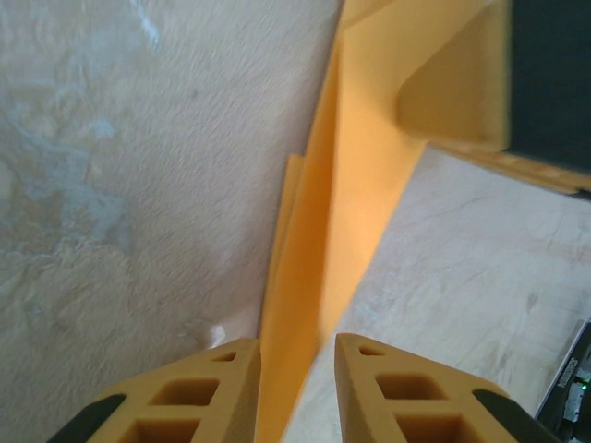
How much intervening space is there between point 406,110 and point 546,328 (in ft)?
0.98

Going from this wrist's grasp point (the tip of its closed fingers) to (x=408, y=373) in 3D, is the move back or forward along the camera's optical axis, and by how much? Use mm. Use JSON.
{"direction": "back", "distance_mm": 23}

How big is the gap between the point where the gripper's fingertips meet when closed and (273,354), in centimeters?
1.8

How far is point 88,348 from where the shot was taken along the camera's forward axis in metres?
0.08

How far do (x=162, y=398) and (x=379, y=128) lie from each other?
100mm

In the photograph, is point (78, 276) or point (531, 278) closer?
point (78, 276)

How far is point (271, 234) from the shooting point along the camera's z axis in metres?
0.11

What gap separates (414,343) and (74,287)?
14.7 centimetres

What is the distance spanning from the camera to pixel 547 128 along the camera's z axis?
0.08m

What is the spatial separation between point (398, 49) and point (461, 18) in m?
0.05

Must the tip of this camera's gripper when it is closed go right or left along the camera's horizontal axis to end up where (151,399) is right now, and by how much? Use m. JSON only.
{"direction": "left", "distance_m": 0.026}

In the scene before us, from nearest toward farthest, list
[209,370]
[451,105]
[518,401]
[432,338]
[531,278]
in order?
[209,370]
[451,105]
[432,338]
[531,278]
[518,401]

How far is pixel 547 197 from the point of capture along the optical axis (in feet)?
0.88

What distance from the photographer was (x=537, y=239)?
0.869 feet

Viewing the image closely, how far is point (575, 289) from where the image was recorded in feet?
1.18

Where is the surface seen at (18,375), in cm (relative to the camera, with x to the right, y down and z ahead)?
(-5.6, 3.2, 7.3)

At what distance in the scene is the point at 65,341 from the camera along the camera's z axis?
7.7cm

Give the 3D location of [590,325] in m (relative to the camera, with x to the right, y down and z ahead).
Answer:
(0.341, 0.121, 0.406)

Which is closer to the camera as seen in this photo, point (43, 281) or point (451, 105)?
point (43, 281)

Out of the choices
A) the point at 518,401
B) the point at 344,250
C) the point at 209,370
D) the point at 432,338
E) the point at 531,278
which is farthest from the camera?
the point at 518,401

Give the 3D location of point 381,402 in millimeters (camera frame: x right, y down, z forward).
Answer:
(15, 31, 60)

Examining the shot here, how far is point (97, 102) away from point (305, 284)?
7.4cm

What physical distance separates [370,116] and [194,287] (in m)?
0.08

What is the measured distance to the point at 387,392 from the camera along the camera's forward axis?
72 mm

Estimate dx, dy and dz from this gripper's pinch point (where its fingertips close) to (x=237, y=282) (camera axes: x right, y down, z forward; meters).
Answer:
(-0.016, -0.016, 0.010)

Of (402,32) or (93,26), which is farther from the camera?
(402,32)

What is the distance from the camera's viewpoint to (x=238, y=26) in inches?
3.68
